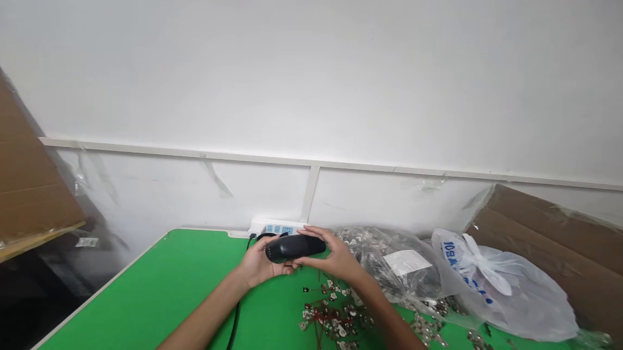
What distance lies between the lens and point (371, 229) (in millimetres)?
552

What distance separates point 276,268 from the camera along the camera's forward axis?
0.369 metres

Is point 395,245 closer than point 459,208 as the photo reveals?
Yes

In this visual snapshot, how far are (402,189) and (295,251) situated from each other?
415 mm

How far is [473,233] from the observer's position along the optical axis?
0.661m

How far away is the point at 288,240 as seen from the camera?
33.6 centimetres

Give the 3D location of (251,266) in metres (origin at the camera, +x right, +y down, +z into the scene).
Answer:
(-0.121, 0.242, 0.331)

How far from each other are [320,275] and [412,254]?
247 mm

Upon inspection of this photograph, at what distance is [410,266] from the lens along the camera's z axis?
16.57 inches

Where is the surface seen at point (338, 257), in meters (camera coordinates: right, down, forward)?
(0.052, 0.212, 0.329)

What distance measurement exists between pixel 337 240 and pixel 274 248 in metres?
0.126

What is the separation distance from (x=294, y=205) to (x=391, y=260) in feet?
1.059

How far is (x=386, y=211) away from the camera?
1.953 feet

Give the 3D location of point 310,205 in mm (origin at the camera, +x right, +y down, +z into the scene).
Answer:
(-3, 129, 550)

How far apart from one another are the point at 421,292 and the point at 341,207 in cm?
31.5

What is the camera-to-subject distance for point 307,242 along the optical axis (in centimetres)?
36.0

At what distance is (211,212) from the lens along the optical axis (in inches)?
21.61

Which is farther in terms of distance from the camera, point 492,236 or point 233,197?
point 492,236

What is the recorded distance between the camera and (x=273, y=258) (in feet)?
1.062

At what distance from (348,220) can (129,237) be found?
81.7 centimetres

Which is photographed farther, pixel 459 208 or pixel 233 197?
pixel 459 208
